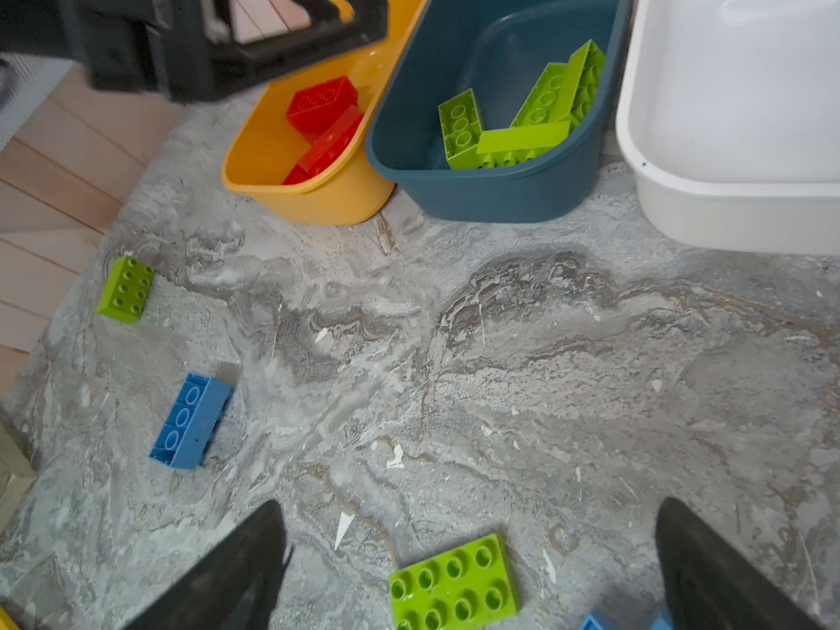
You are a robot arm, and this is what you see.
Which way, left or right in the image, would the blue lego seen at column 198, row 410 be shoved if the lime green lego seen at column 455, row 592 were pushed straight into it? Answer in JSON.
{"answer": "left"}
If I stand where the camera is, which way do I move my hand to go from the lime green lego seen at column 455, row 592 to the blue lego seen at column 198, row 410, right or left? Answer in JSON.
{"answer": "left"}
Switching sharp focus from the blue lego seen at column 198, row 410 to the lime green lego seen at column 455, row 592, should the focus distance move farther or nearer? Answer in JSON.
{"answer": "nearer"}
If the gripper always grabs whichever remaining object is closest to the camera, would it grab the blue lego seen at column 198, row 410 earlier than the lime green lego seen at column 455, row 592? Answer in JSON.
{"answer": "no"}
